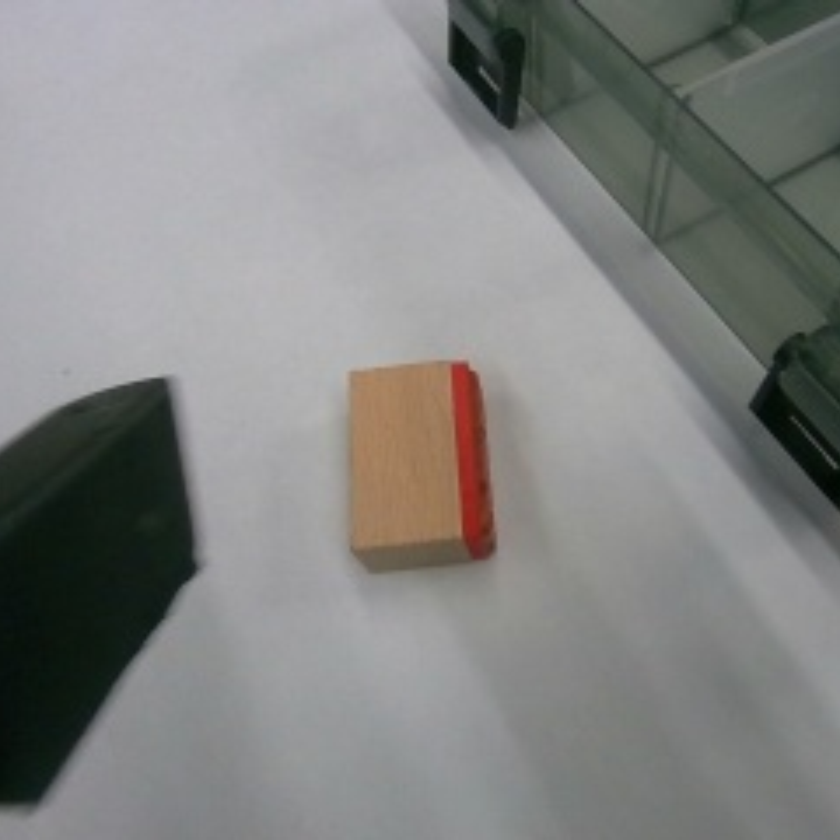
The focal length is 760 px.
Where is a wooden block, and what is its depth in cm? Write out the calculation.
Position in the image: (421, 470)
Edge pixels: (421, 365), (421, 565)
Apparent size = 565 - 365 = 200 px
Actual size ≈ 3.7 cm
Distance from the camera = focal length × actual size / apparent size = 760 × 3.7 / 200 = 14.1 cm
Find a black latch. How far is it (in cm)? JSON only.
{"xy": [488, 50], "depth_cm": 17.1}
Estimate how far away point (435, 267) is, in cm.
17.2
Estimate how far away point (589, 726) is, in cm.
12.8
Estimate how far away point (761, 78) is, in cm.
14.2
